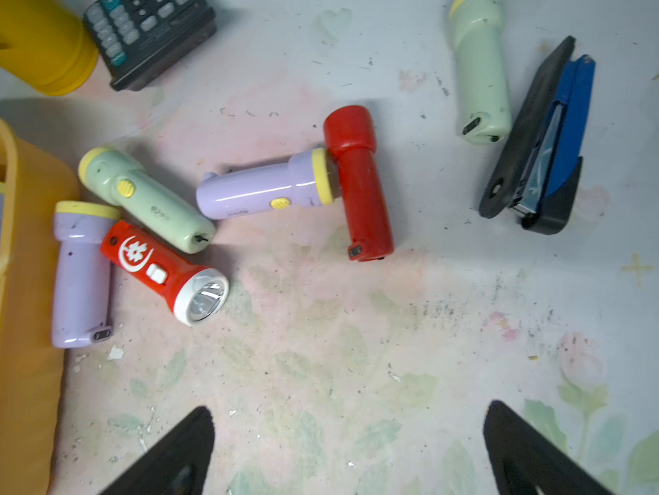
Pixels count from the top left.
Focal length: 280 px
**Question:** How far into the scene is the surface at (589, 86), counting from the camera? (in centimetres) Roughly is fine.
**Answer:** 23 centimeters

**Question:** How far into the scene is the surface at (393, 345), counting from the camera? (in centimetres) Roughly is fine.
**Answer:** 25 centimeters

**Question:** How far into the scene is the surface at (512, 164), counting from the camera? (in centimetres) Roughly is fine.
**Answer:** 23 centimeters

**Question:** How far into the scene is the surface at (95, 36), counting from the camera? (in centimetres) Roughly is fine.
**Answer:** 31 centimeters

**Question:** How far into the scene is the surface at (416, 221), counting from the camera? (in centimetres) Roughly is fine.
**Answer:** 26 centimeters

**Question:** How far into the scene is the surface at (211, 432), counting from the camera? (in centimetres) Roughly is fine.
**Answer:** 9 centimeters

